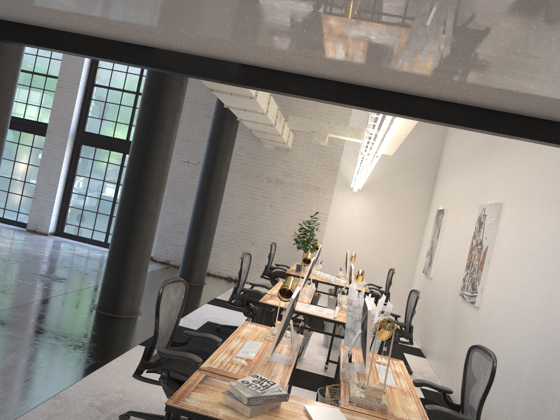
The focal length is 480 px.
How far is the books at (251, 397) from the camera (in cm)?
250.2
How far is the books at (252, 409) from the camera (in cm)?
250.4
